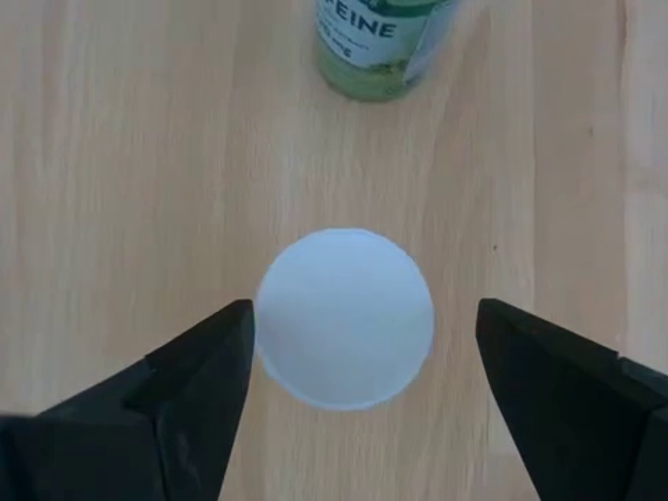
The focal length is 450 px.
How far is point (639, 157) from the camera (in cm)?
23.8
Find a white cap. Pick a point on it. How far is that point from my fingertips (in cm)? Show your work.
Where the fingertips would meet: pixel (374, 326), depth ~ 10.9 cm
White cap: pixel (344, 299), depth ~ 11.8 cm
Ahead = object depth - fingertip depth = 11.8 - 10.9 = 0.9 cm
Right of the fingertips ~ -0.7 cm
Down from the fingertips ~ -0.5 cm
Distance = sqrt(ahead**2 + right**2 + down**2) = sqrt(0.9**2 + (-0.7)**2 + (-0.5)**2) = 1.2 cm
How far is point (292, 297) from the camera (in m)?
0.117
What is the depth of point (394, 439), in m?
0.217
